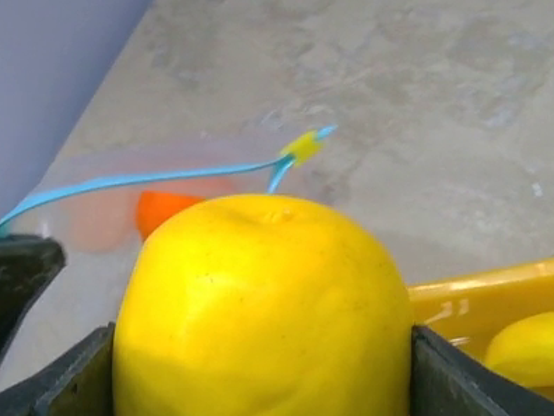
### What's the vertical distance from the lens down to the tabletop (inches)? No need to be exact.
14

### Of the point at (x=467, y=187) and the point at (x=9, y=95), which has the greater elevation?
point at (x=9, y=95)

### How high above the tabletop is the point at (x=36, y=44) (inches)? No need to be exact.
2

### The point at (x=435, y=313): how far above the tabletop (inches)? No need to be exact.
2

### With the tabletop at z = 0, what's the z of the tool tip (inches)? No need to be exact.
9

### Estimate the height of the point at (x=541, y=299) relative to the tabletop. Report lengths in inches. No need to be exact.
2

